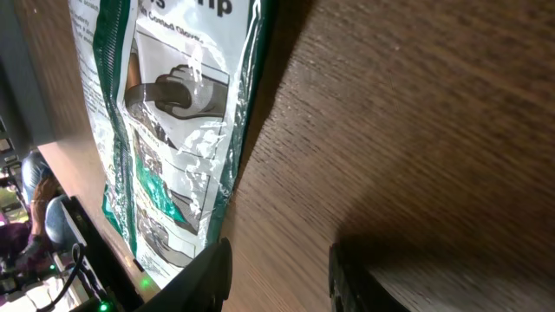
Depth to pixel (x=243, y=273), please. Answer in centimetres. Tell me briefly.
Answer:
In camera coordinates, pixel (x=243, y=273) has a depth of 14.8 centimetres.
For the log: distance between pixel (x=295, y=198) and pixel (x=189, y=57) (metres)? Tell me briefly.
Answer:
In the real scene, pixel (x=295, y=198) and pixel (x=189, y=57) are separated by 0.061 metres, point to point.
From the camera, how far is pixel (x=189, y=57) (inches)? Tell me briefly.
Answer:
The depth of pixel (x=189, y=57) is 3.7 inches.
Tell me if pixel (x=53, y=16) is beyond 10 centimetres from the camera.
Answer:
Yes.
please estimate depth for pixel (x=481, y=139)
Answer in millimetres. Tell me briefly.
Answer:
The depth of pixel (x=481, y=139) is 58 millimetres.
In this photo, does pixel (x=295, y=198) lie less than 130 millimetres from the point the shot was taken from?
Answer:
Yes.
